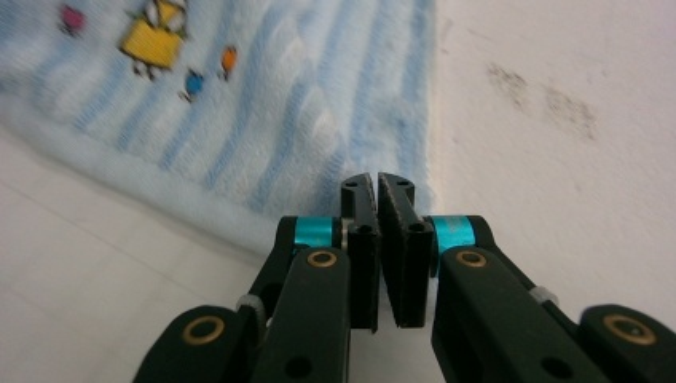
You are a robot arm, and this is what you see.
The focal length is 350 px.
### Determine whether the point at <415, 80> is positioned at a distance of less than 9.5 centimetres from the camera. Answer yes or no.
no

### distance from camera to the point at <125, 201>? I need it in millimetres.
Its depth is about 118 millimetres.

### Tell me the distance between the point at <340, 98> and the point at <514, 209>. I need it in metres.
Best guess: 0.076 metres.

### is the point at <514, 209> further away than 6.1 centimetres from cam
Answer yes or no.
yes

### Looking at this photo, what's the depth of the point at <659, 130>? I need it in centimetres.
The depth is 14.6 centimetres.

